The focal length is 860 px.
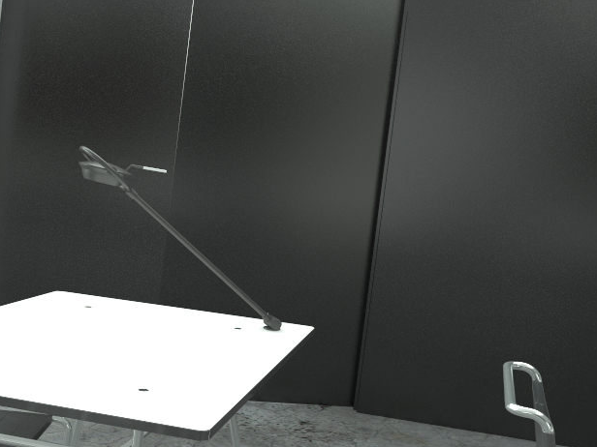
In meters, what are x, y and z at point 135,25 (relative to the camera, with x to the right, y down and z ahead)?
(-0.74, -0.90, 3.84)

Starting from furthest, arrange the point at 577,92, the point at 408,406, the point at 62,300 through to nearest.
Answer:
the point at 408,406 > the point at 577,92 > the point at 62,300

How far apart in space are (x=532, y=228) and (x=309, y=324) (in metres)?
1.02

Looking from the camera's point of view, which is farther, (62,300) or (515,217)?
(515,217)

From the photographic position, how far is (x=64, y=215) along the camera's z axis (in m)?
3.95

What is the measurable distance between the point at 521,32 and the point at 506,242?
0.86m

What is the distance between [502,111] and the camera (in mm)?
3547

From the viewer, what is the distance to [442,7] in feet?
11.8

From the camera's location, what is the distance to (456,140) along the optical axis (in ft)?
11.8

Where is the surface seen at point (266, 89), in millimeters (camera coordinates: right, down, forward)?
(-137, -568, 3613)

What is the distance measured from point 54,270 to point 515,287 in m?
2.06

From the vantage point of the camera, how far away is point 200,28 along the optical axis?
3552 mm

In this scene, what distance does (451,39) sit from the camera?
358cm

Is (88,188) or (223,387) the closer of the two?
(223,387)

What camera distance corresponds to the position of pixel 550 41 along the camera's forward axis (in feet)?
11.5

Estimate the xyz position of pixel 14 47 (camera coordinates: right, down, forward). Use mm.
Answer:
(-1334, -825, 3963)

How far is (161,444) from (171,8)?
1.90 m

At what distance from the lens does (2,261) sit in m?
4.02

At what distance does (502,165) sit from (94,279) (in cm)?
188

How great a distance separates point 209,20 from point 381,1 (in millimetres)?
742

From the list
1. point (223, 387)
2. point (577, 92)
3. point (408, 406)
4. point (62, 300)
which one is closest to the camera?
point (223, 387)

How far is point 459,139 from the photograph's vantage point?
11.8 feet
